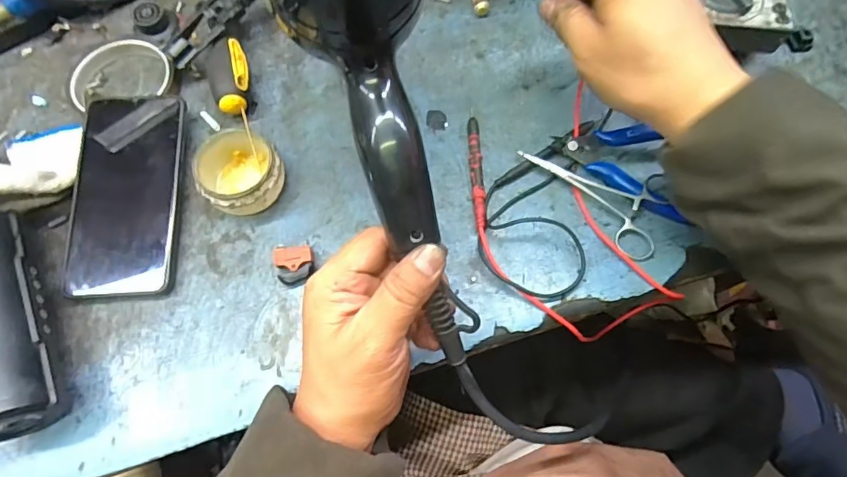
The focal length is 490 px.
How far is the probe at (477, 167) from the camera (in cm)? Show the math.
Edge pixels: (472, 116), (482, 231)
Actual size across the view ≈ 9.2 cm
Size in pixels = √((482 - 472)² + (231 - 116)²) = 115 px
Depth = focal length · actual size / size in pixels = 490 · 9.2 / 115 = 39.2 cm
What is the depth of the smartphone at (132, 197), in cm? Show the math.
Edge pixels: (132, 98), (116, 297)
Actual size across the view ≈ 15.2 cm
Size in pixels = √((132 - 116)² + (297 - 98)²) = 200 px
Depth = focal length · actual size / size in pixels = 490 · 15.2 / 200 = 37.2 cm
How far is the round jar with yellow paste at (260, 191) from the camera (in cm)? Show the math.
Edge pixels: (192, 173), (286, 173)
Actual size across the view ≈ 7.2 cm
Size in pixels = 286 - 192 = 94 px
Depth = focal length · actual size / size in pixels = 490 · 7.2 / 94 = 37.5 cm
